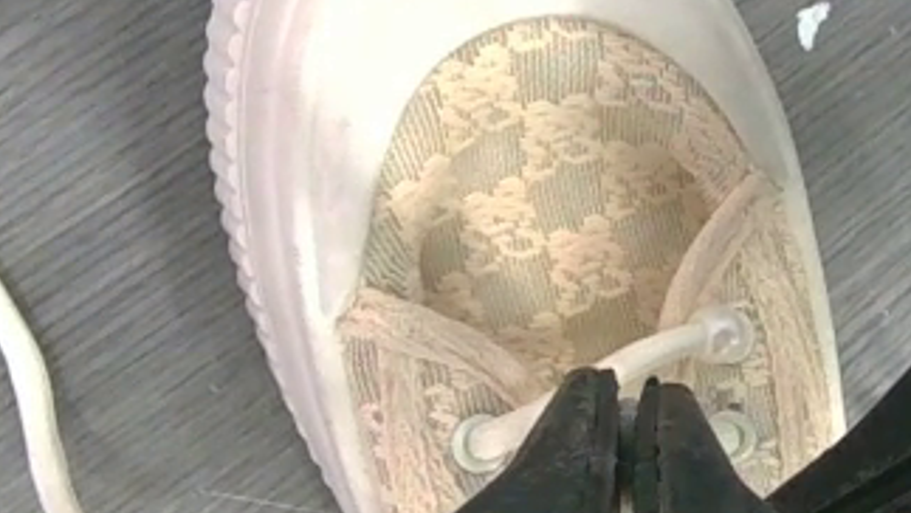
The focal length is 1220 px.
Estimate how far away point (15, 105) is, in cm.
19.9
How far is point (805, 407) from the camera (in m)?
0.210
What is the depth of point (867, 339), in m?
0.267
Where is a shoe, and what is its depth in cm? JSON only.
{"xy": [503, 156], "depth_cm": 18.9}
